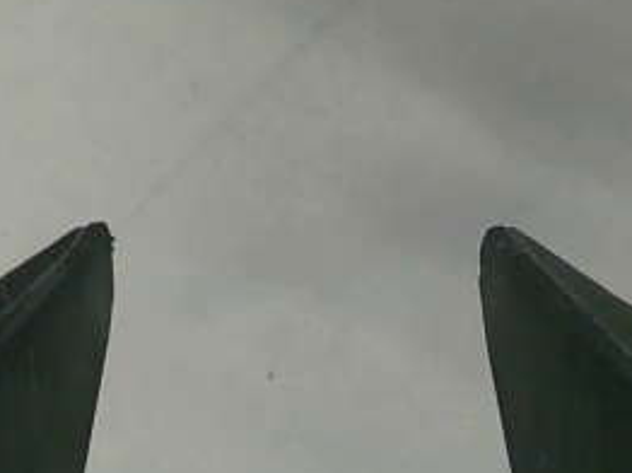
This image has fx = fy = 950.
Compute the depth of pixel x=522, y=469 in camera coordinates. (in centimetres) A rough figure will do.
13 centimetres
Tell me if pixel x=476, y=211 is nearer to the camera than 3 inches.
No
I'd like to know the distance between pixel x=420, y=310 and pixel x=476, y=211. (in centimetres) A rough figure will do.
3 centimetres
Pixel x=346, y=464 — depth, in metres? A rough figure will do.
0.27 metres
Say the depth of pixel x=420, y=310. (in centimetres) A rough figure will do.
23 centimetres
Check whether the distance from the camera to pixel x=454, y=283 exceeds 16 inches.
No
